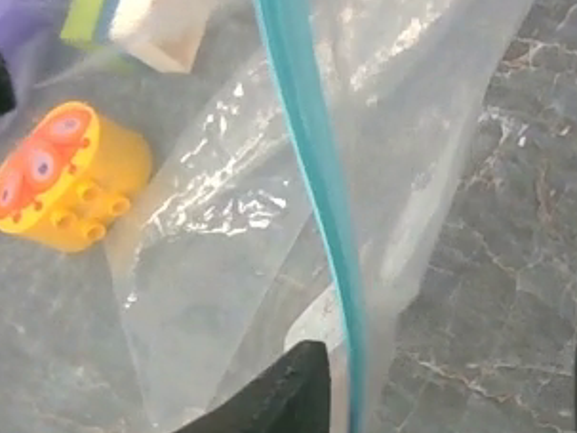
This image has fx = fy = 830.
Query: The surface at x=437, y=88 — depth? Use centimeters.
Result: 31.0 centimetres.
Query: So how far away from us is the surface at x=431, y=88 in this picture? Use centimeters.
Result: 31.1 centimetres.
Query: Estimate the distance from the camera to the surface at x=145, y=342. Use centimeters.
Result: 35.2 centimetres.
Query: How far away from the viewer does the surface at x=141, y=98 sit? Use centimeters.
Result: 39.7 centimetres.
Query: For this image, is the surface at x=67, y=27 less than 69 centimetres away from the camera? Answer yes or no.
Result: Yes.
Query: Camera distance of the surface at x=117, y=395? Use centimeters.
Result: 35.1 centimetres.
